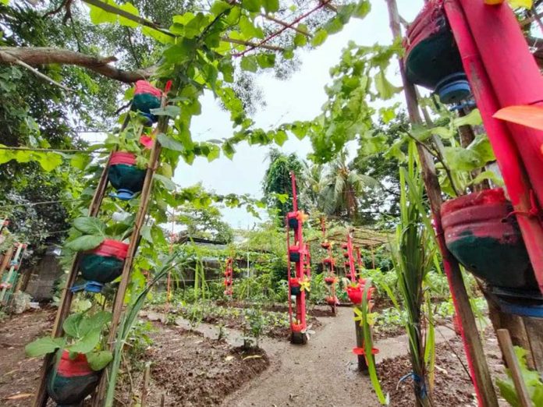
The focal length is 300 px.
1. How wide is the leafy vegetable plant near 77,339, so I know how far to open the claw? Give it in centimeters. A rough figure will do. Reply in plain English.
The true width of the leafy vegetable plant near 77,339 is 30cm.
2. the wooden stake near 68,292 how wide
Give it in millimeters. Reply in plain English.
Side to side, the width of the wooden stake near 68,292 is about 44mm.
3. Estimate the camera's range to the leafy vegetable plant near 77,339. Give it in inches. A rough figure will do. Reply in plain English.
Along the camera's viewing axis, the leafy vegetable plant near 77,339 is 45in out.
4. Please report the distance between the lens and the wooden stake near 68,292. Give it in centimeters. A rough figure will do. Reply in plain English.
From where the picture was taken, the wooden stake near 68,292 is about 125cm away.
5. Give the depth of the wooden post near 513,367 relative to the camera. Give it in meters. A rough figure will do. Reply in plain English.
The estimated depth of the wooden post near 513,367 from the camera is 0.71m.
